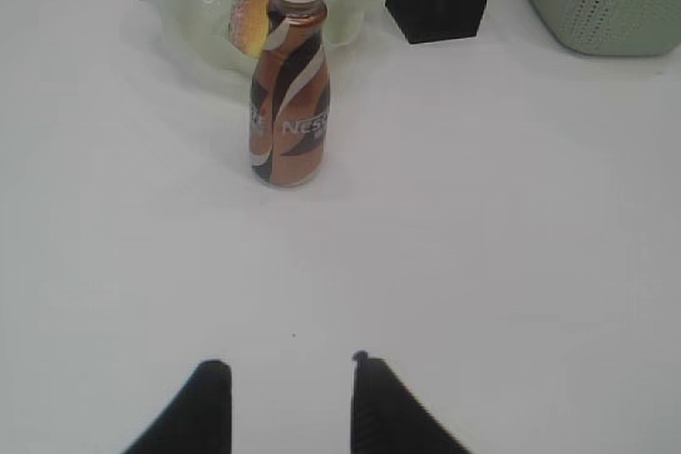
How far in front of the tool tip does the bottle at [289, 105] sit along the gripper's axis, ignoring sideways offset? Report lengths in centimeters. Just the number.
32.1
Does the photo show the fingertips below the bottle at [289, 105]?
yes
